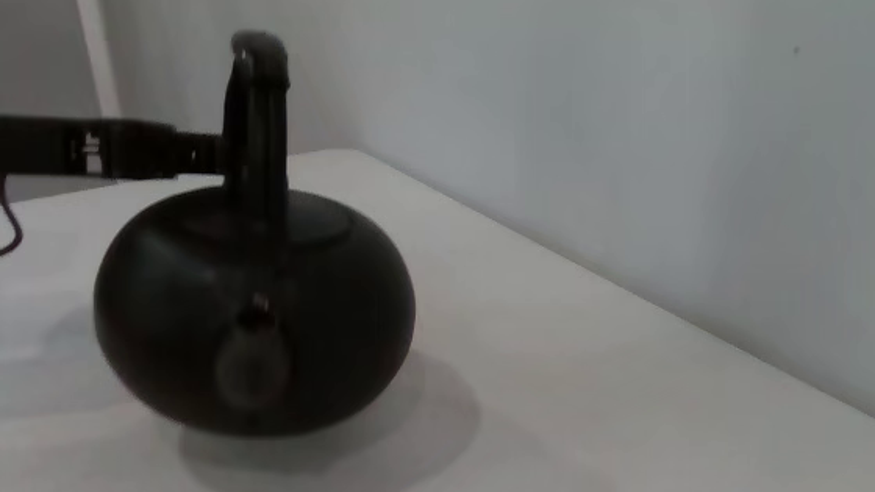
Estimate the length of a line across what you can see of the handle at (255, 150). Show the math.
Physical size ~ 7.1 cm
Opposite edges: (254, 225), (257, 31)
Size in the image = sqrt((257 - 254)**2 + (225 - 31)**2) = 194 px
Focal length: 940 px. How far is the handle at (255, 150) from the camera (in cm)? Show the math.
Distance = focal length * physical size / size in the image = 940 * 7.1 / 194 = 34.4 cm
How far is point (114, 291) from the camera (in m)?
0.363
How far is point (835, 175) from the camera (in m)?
0.434
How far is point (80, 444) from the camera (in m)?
0.442
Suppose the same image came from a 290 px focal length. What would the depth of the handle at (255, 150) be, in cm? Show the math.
Distance = focal length * physical size / size in the image = 290 * 7.1 / 194 = 10.6 cm
